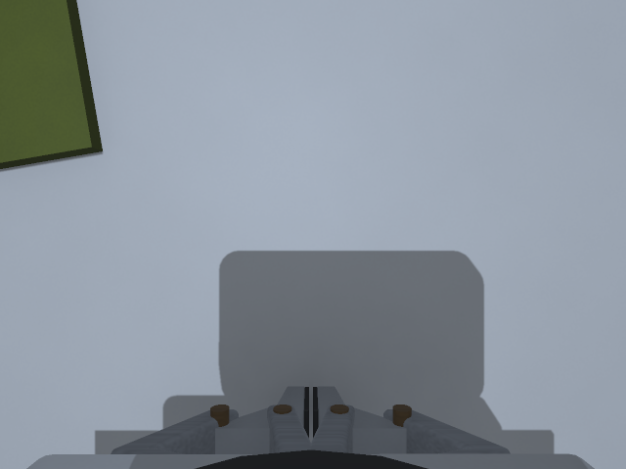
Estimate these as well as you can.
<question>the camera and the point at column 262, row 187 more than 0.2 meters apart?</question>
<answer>No</answer>
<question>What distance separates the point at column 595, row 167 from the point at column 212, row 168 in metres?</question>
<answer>Approximately 0.119 meters</answer>
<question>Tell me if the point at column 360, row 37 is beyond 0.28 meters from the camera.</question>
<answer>No</answer>
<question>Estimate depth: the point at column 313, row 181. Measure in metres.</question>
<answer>Approximately 0.126 meters</answer>
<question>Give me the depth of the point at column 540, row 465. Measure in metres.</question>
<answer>Approximately 0.064 meters</answer>
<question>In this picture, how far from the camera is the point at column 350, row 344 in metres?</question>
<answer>Approximately 0.126 meters</answer>
